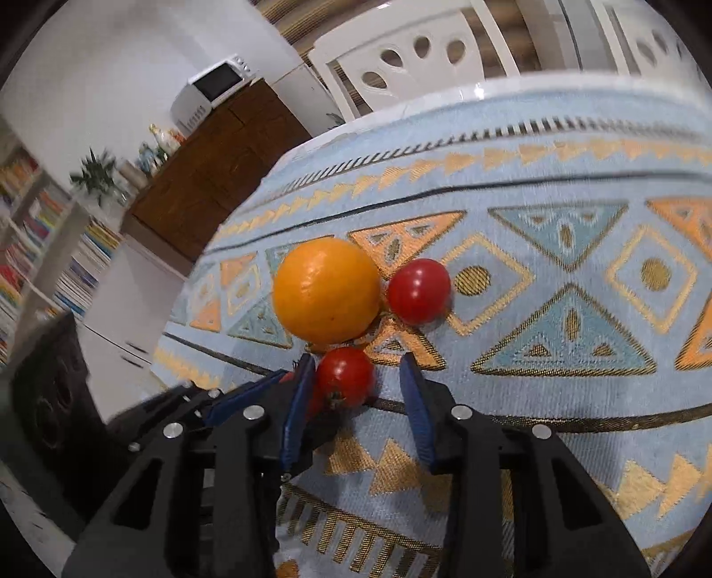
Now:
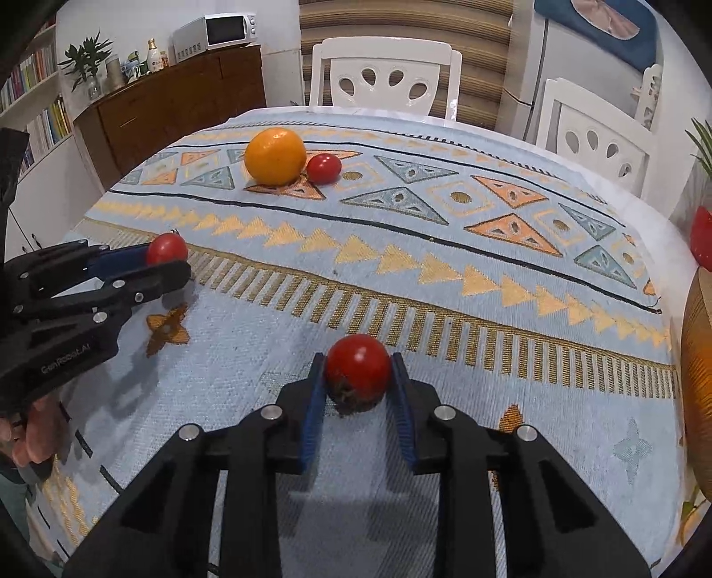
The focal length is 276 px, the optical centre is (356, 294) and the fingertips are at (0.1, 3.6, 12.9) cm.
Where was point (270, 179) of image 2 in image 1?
[335, 335]
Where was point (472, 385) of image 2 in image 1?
out of view
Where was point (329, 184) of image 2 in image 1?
[440, 320]
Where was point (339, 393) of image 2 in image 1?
out of view
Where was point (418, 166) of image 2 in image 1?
[568, 213]
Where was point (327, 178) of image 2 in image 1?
[433, 311]
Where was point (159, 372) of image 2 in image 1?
out of view
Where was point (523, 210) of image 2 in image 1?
out of view
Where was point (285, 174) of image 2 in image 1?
[357, 322]
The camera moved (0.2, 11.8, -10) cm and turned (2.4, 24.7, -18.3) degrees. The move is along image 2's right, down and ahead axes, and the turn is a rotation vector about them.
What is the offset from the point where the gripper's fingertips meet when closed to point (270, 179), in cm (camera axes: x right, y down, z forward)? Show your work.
Same point in image 1: (335, 335)
Lens distortion: too large to triangulate
Depth by eye ≈ 22.0 cm
Right of the camera ≈ -7.6 cm
Down from the camera ≈ -10.1 cm
Offset = (right, down, depth) − fingertips = (-7.6, -10.1, 22.0) − (0.1, 3.6, 12.9) = (-7.7, -13.7, 9.1) cm
Between the fingers? no
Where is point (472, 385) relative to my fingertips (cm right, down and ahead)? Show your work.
Same point in image 1: out of view, so can't triangulate
Depth by eye ≈ 12.1 cm
Right of the camera ≈ 5.7 cm
Down from the camera ≈ 4.5 cm
Offset = (right, down, depth) − fingertips = (5.7, 4.5, 12.1) − (0.1, 3.6, 12.9) = (5.6, 0.9, -0.8) cm
Between the fingers? no
